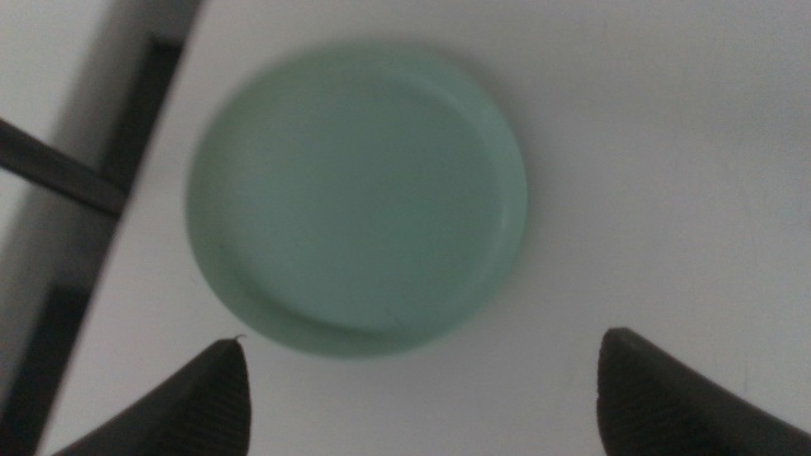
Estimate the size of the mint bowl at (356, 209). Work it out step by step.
Physical span ≈ 19.3 cm
Edges: (185, 211), (526, 188)
Apparent span = √((526 - 185)² + (211 - 188)²) = 342 px
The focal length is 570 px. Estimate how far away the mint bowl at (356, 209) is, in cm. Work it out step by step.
Depth = focal length × physical span / apparent span = 570 × 19.3 / 342 = 32.2 cm
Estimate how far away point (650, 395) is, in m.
0.096
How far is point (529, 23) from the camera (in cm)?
36.5
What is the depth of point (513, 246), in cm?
32.4
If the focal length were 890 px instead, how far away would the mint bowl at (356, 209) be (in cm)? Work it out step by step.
Depth = focal length × physical span / apparent span = 890 × 19.3 / 342 = 50.2 cm
